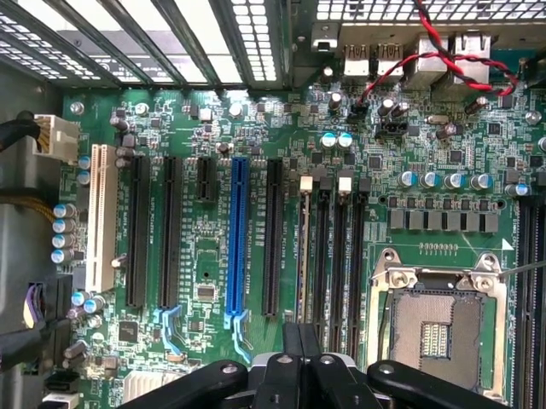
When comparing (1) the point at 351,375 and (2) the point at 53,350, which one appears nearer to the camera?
(1) the point at 351,375

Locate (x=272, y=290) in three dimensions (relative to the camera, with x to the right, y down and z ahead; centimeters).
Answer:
(0.0, 4.7, 19.4)

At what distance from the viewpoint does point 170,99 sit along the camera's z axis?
206 mm

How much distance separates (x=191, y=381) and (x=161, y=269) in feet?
0.397

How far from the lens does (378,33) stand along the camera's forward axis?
0.168 m

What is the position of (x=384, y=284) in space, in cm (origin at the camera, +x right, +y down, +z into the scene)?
(6.5, 4.4, 19.4)

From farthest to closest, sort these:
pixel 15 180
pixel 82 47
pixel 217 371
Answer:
pixel 15 180, pixel 82 47, pixel 217 371

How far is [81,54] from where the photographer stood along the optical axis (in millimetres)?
166

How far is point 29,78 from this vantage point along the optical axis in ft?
0.625

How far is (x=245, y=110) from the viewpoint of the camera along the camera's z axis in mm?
203

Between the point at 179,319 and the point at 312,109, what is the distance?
0.493ft

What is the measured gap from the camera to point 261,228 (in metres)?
0.201

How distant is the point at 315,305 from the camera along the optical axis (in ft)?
0.643

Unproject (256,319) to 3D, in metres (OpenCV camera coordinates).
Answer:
(-0.010, 0.067, 0.200)

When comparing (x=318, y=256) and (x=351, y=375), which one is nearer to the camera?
(x=351, y=375)

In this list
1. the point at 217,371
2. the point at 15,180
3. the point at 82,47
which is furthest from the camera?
the point at 15,180

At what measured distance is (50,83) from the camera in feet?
0.661

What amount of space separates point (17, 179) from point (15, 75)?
0.188 ft

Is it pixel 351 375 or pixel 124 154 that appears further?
pixel 124 154

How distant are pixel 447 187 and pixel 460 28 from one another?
8.2 cm

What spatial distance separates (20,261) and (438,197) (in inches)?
9.56

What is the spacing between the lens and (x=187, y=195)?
204 mm

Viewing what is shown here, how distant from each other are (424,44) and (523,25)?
0.044m
